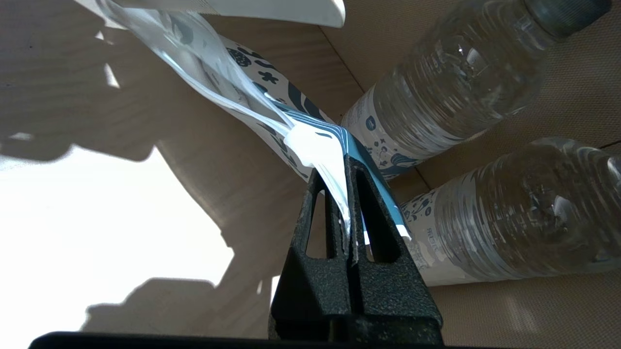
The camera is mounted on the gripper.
[request] Work out how far point 606,173 is from the camera's viewpoint. Use centimeters. Leave out the unit.
[reply] 14.2
[request] Work out how far point 557,113 is from the camera's viewpoint. Use centimeters. Leave out the unit.
[reply] 21.1
[request] Work out how far point 240,289 is from the camera's viewpoint. Use centimeters. Leave out the unit.
[reply] 21.1
[request] Work out how far point 361,100 is from the camera's viewpoint. Use centimeters. Leave out the unit.
[reply] 23.2
[request] Work out how far point 546,223 is from the camera's viewpoint. Use centimeters. Leave out the unit.
[reply] 15.2
[request] Work out how far point 479,56 is from the camera's viewpoint. Use centimeters. Leave out the unit.
[reply] 16.0
[request] For this image, is point 14,74 less than 10 cm away from the camera? (yes/no)
[reply] No
